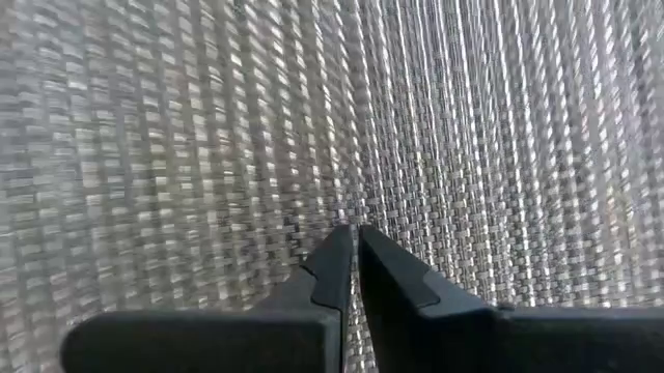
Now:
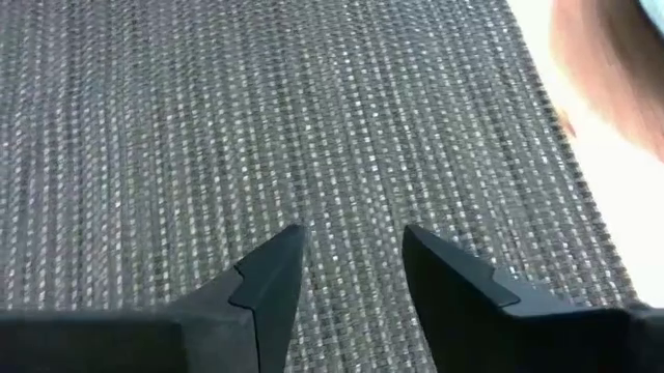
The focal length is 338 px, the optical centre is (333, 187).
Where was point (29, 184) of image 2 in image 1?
out of view
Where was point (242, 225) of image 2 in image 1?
[277, 132]
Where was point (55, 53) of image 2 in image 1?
out of view
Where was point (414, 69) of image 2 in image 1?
out of view
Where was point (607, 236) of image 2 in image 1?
out of view
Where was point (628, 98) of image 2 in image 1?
out of view
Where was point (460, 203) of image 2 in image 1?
[568, 131]
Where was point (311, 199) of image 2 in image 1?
[377, 104]
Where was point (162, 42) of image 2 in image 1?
out of view
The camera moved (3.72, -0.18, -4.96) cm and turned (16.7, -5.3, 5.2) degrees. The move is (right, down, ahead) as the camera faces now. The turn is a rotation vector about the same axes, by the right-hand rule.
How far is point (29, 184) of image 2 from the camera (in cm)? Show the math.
Match in image 1: out of view, so can't triangulate
Depth ≈ 17.7 cm
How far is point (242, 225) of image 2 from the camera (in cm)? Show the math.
Match in image 1: (277, 132)
Lens distortion: small
Without the rotation = (277, 132) rotated by (-16.7, 5.3, -5.2) degrees = (309, 235)
Disparity in x = 309 − 242 = 67 px
Pixels from centre = 309 − 333 = -24 px
Depth = (focal length × move right − pixels from centre × move ahead) / disparity = (338 × 3.72 − (-24) × (-4.96)) / 67 = (1257.36 − 119.04) / 67 = 1138.32 / 67 = 17.0 cm
